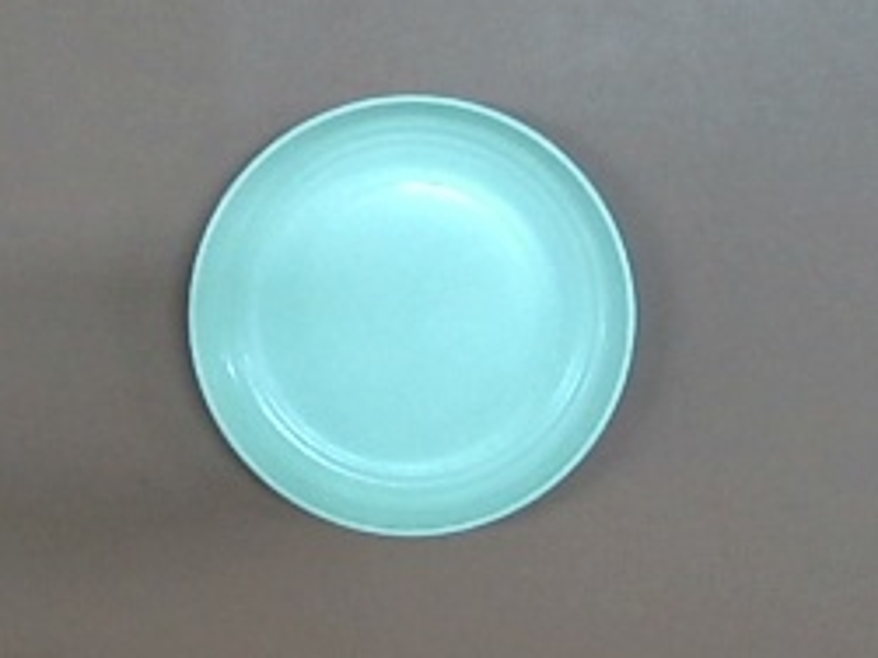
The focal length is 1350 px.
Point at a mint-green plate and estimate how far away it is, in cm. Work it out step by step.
Position in the image: (411, 285)
Endpoints: (190, 315), (634, 315)
Apparent size = 634 - 190 = 444 px
Real size ≈ 19.8 cm
Distance = focal length * real size / apparent size = 1350 * 19.8 / 444 = 60.2 cm
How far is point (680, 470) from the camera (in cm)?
63.6
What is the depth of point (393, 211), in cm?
60.2
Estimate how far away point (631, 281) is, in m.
0.599
